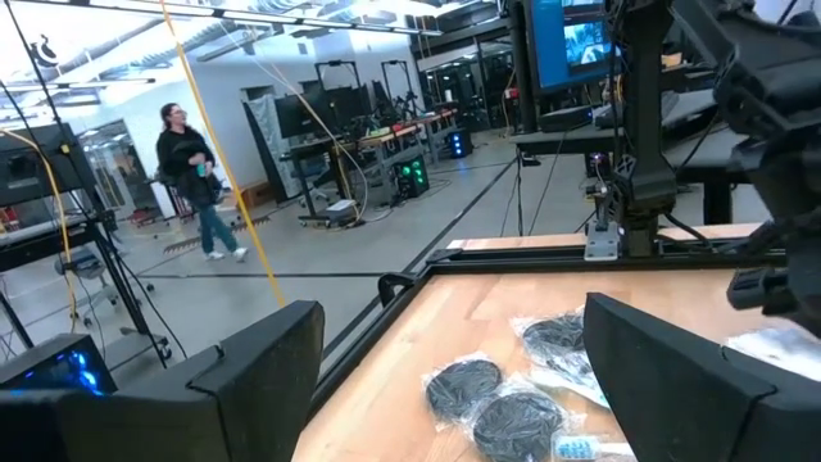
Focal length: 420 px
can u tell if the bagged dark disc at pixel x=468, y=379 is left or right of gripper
For the bagged dark disc at pixel x=468, y=379, it's right.
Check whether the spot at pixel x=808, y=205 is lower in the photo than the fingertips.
Nope.
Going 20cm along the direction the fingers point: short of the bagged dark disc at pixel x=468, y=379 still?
Yep.
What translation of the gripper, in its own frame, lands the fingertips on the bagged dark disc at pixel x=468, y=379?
Measured from the fingertips in the gripper's frame, the bagged dark disc at pixel x=468, y=379 lies 5.3cm right, 26.8cm down and 30.1cm forward.
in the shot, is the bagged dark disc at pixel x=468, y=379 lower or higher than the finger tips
In the shot, the bagged dark disc at pixel x=468, y=379 appears lower than the finger tips.
